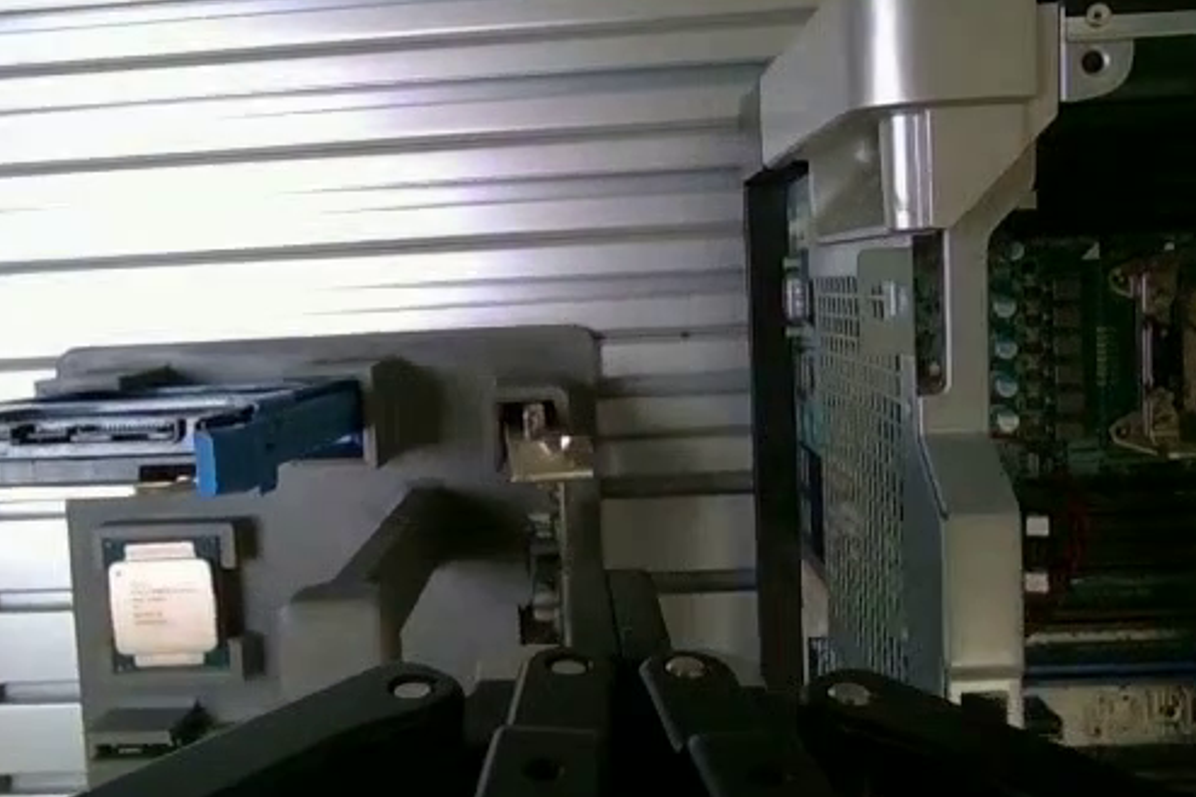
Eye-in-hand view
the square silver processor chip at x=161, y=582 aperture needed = 1.7 in
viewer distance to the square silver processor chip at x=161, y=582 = 14.6 in
